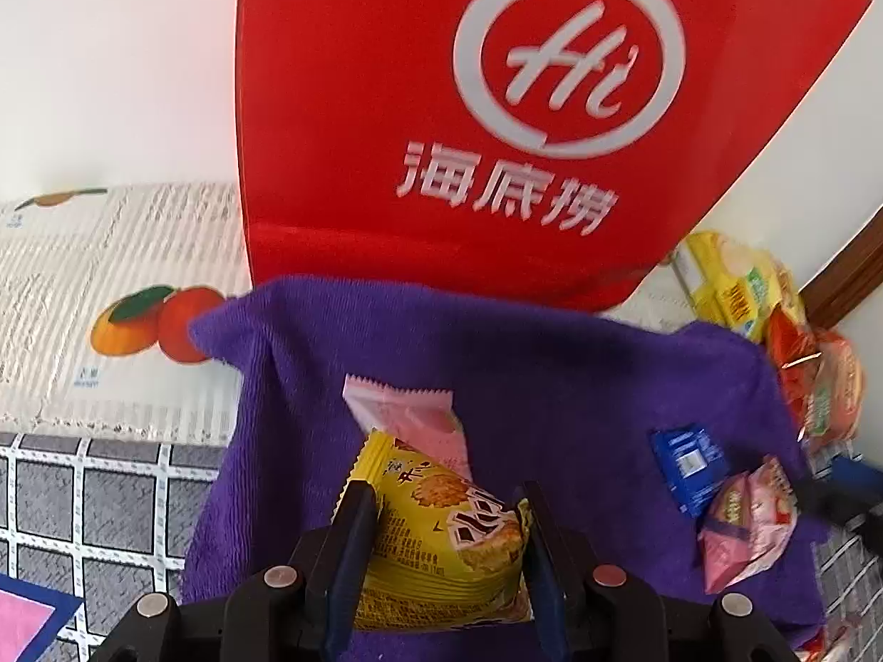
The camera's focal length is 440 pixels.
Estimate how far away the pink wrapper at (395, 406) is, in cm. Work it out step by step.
True span ≈ 5.9 cm
Endpoints: (344, 382), (465, 439)
Apparent span = √((465 − 344)² + (439 − 382)²) = 134 px
Depth = focal length × true span ÷ apparent span = 440 × 5.9 ÷ 134 = 19.4 cm
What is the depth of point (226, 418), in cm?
18.1
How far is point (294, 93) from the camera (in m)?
0.120
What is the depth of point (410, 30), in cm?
10.4
